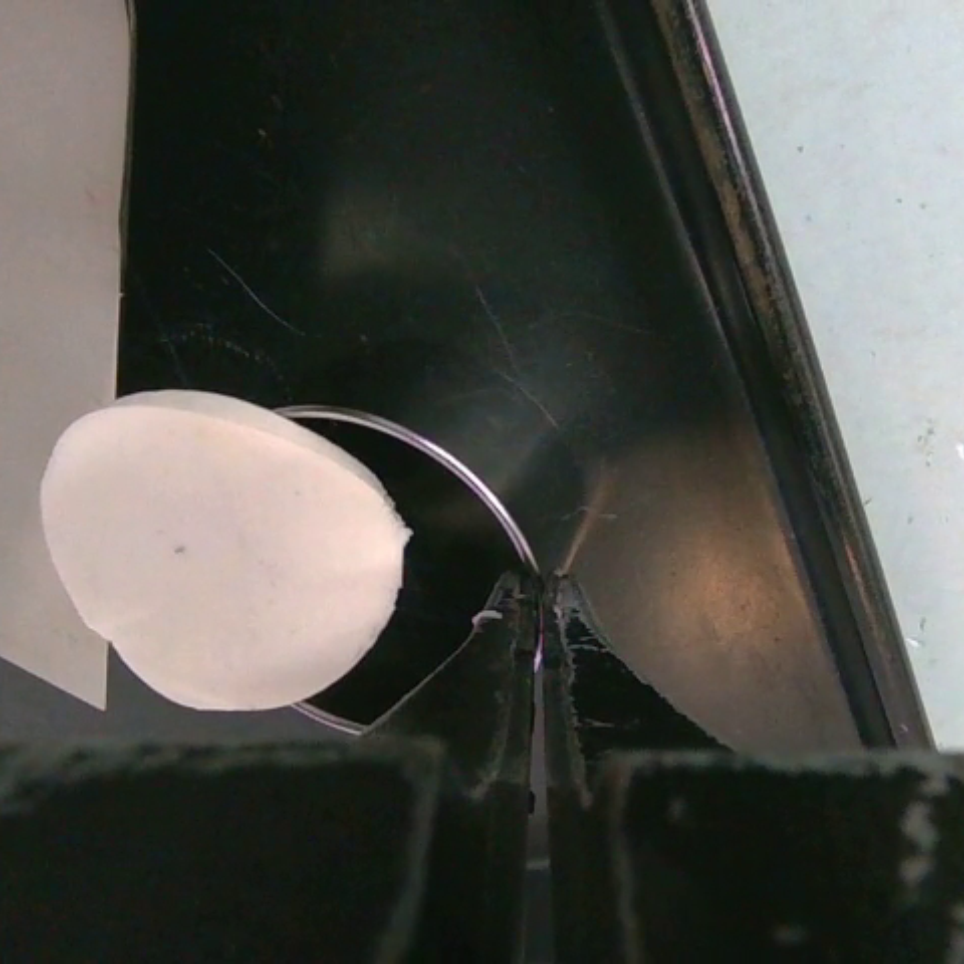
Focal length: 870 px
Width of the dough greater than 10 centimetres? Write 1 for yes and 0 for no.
0
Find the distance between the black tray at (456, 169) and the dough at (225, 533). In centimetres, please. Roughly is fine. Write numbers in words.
seven centimetres
